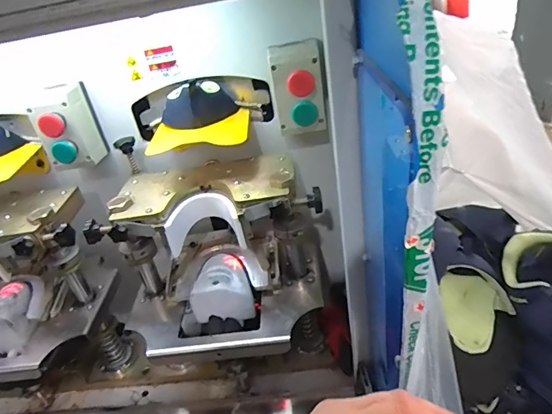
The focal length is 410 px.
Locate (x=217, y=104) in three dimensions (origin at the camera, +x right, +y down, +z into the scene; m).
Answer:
(-0.092, -0.158, 0.627)

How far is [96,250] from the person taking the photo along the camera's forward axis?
80.0 centimetres

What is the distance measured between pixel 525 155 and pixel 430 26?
0.253 meters

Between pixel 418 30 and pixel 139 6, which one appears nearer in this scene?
pixel 418 30

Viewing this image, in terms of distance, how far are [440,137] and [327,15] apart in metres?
0.224

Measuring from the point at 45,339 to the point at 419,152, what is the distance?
0.672 metres

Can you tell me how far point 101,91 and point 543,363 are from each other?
0.719 metres

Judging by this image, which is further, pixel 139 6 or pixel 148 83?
pixel 148 83

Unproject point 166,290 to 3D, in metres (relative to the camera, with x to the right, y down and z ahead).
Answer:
(-0.181, 0.138, 0.667)

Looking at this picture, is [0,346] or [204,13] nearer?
[204,13]

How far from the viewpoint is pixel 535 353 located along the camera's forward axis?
49.6 cm

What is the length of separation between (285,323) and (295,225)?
141 mm

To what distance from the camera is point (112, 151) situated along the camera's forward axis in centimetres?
70.5

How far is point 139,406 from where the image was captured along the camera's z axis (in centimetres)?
72.4

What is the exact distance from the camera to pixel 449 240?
52.0 centimetres

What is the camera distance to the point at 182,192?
2.081 feet

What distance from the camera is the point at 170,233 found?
58.9cm

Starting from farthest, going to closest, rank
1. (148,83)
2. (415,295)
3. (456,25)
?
(148,83)
(456,25)
(415,295)

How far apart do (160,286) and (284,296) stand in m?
0.219

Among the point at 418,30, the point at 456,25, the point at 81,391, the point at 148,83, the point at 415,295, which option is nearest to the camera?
the point at 418,30

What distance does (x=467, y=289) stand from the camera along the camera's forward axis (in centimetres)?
54.5

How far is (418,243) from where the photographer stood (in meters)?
0.256

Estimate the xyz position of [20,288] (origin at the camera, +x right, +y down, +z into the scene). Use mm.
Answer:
(-448, 142, 699)
